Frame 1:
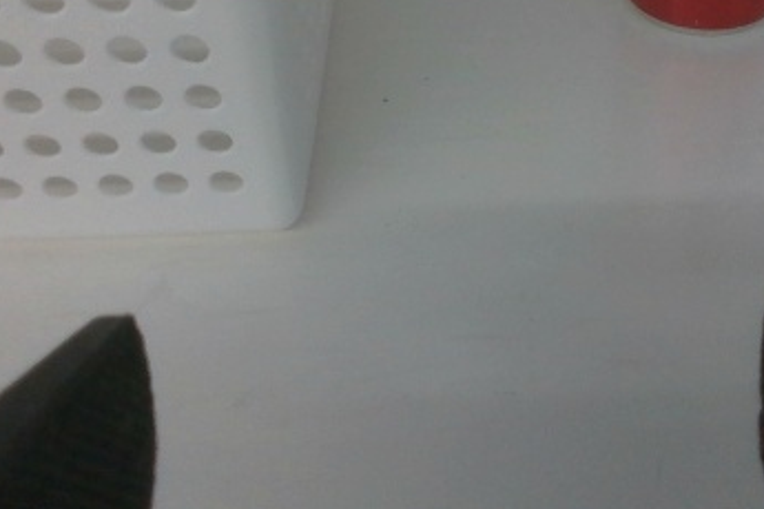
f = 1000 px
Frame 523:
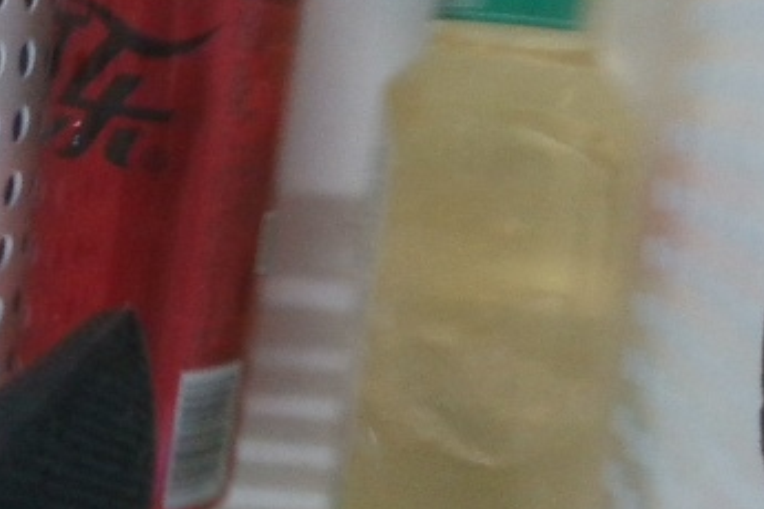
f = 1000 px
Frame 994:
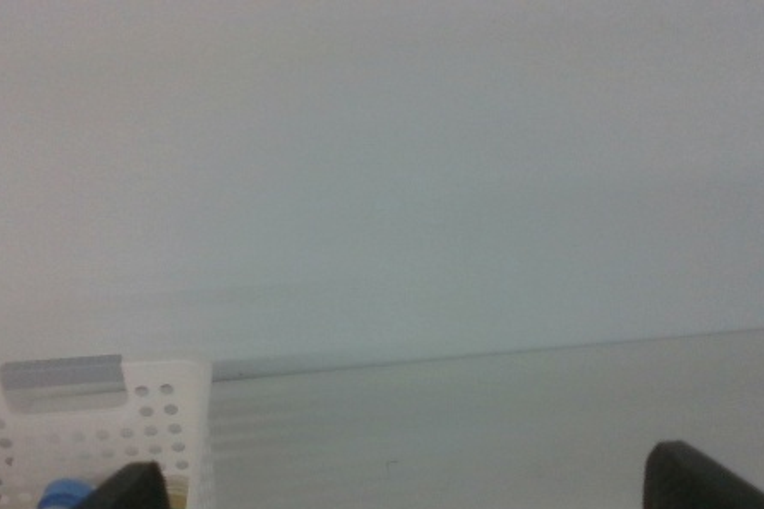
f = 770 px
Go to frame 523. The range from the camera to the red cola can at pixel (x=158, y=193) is 9.0 inches.
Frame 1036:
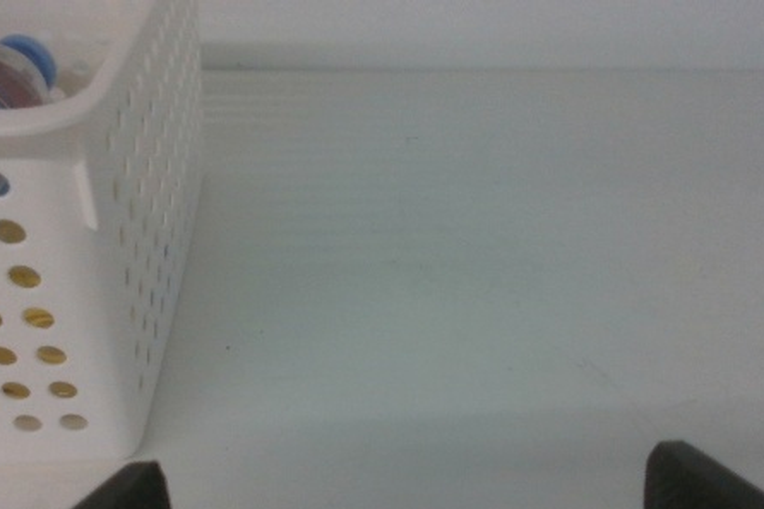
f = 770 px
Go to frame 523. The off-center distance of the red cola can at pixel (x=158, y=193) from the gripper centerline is 2.7 inches to the left.
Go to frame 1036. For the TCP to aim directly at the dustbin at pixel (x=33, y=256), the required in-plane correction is 4.2 inches to the left and 0.1 inches up.
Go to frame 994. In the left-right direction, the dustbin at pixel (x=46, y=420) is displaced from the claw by 8.6 inches to the left.
